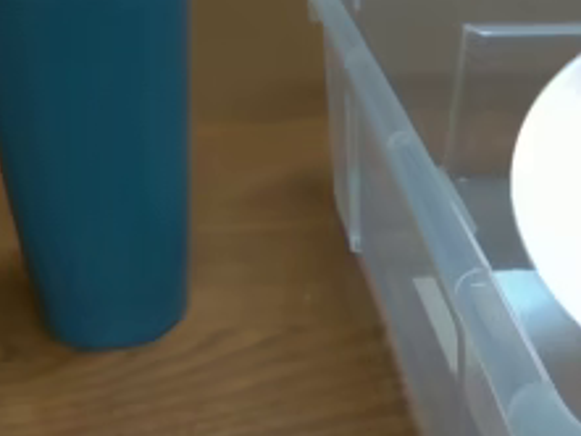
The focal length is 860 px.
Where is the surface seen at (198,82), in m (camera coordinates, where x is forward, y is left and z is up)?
(0.605, 0.063, 0.095)

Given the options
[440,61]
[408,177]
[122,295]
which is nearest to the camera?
[408,177]

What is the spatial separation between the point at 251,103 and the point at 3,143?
11.34 inches

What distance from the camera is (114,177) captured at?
34.3 centimetres

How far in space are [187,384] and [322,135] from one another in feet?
0.855

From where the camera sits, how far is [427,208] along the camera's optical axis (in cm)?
23.0

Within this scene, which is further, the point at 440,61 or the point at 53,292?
the point at 440,61

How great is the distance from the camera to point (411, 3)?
18.42 inches

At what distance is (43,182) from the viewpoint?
34.4 centimetres

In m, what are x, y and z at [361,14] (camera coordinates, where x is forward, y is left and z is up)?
(0.468, -0.040, 0.112)

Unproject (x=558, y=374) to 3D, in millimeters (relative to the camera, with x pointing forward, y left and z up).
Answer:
(344, -111, -64)

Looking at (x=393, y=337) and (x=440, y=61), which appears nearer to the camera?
(x=393, y=337)

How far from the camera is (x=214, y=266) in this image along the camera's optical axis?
44.7 centimetres

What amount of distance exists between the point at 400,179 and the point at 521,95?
0.281 meters

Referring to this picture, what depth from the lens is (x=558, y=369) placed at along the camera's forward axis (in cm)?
34.5

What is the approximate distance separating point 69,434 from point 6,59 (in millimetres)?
146

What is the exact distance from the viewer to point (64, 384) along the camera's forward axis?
370mm

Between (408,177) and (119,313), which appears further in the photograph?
(119,313)

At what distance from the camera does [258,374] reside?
1.225ft

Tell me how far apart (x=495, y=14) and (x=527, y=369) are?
1.128ft

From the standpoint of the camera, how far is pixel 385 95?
297 mm

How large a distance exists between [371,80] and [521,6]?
0.205 metres

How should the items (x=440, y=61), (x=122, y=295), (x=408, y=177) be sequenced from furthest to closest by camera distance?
1. (x=440, y=61)
2. (x=122, y=295)
3. (x=408, y=177)
